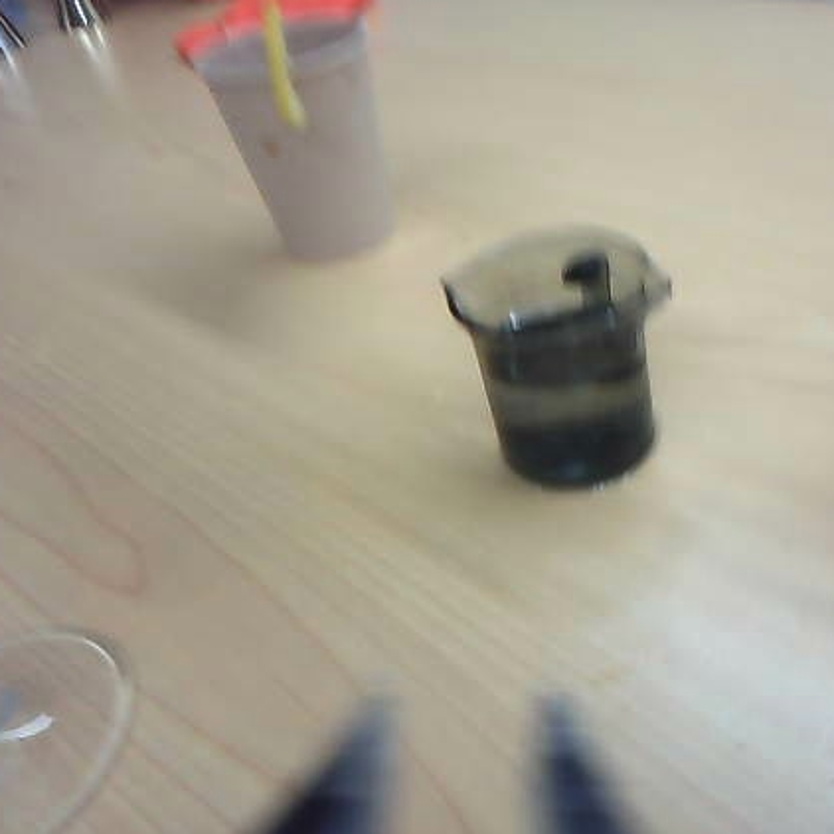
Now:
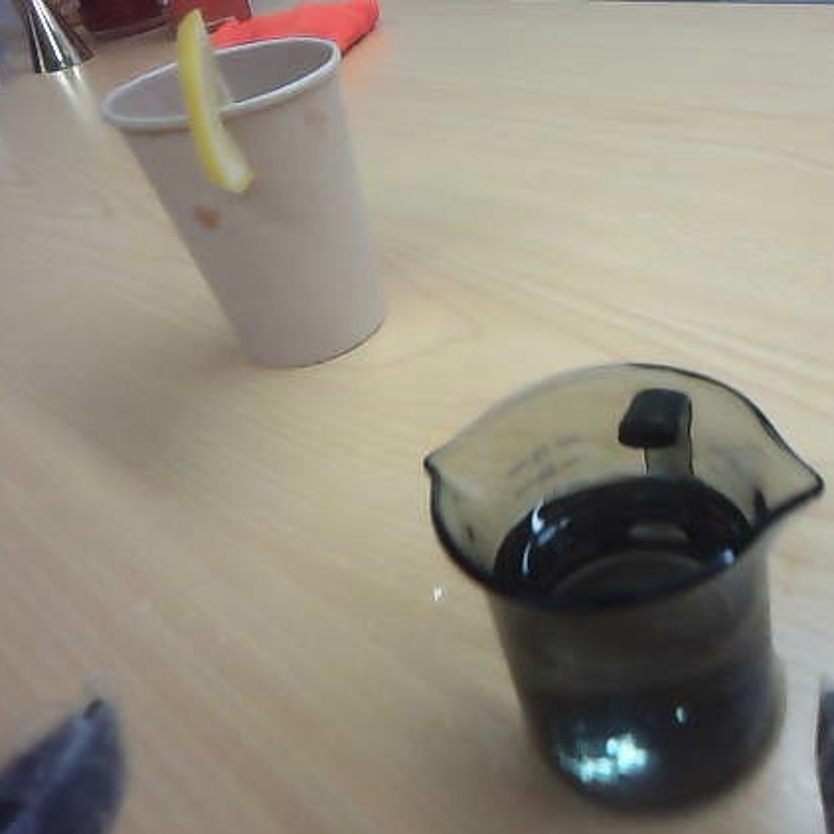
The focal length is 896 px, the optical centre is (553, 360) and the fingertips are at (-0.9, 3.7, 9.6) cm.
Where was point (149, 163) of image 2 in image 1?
[223, 105]
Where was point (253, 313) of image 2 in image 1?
[301, 219]
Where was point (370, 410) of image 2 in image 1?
[387, 288]
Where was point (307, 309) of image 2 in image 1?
[342, 217]
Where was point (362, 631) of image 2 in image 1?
[391, 413]
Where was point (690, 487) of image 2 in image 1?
[608, 307]
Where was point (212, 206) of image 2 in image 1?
[274, 140]
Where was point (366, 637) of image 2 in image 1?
[394, 416]
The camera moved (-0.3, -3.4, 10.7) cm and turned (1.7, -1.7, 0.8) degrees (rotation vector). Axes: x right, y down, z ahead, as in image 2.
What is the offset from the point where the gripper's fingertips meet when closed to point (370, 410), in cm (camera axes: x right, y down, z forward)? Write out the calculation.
In image 1: (387, 288)
Lens distortion: small
With the camera's turn undone = (387, 288) rotated by (-1.7, 1.7, -0.8) degrees = (414, 317)
Shift in y = 317 − 410 = -93 px
Pixels from centre = 317 − 360 = -43 px
Depth = (focal length × move down − pixels from centre × move ahead) ÷ shift = (896 × (-3.4) − (-43) × 10.7) ÷ (-93) = (-3046.4 − (-460.1)) ÷ (-93) = -2586.3 ÷ (-93) = 27.8 cm
Right of the camera = (x − centre x) × depth ÷ focal length = (370 − 553) × 27.8 ÷ 896 = -5.7 cm
Down from the camera = (y − centre y) × depth ÷ focal length = (410 − 360) × 27.8 ÷ 896 = 1.6 cm
Offset = (right, down, depth) − fingertips = (-5.7, 1.6, 27.8) − (-0.9, 3.7, 9.6) = (-4.8, -2.1, 18.2) cm
Is that point where the fingertips would close? no
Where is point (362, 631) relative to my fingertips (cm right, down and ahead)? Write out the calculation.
In image 1: (391, 413)
Lens distortion: small
With the camera's turn undone = (391, 413) rotated by (-1.7, 1.7, -0.8) degrees = (419, 441)
Shift in y = 441 − 631 = -190 px
Pixels from centre = 441 − 360 = 81 px
Depth = (focal length × move down − pixels from centre × move ahead) ÷ shift = (896 × (-3.4) − 81 × 10.7) ÷ (-190) = (-3046.4 − 866.7) ÷ (-190) = -3913.1 ÷ (-190) = 20.6 cm
Right of the camera = (x − centre x) × depth ÷ focal length = (362 − 553) × 20.6 ÷ 896 = -4.4 cm
Down from the camera = (y − centre y) × depth ÷ focal length = (631 − 360) × 20.6 ÷ 896 = 6.2 cm
Offset = (right, down, depth) − fingertips = (-4.4, 6.2, 20.6) − (-0.9, 3.7, 9.6) = (-3.5, 2.5, 11.0) cm
Is that point where the fingertips would close? no
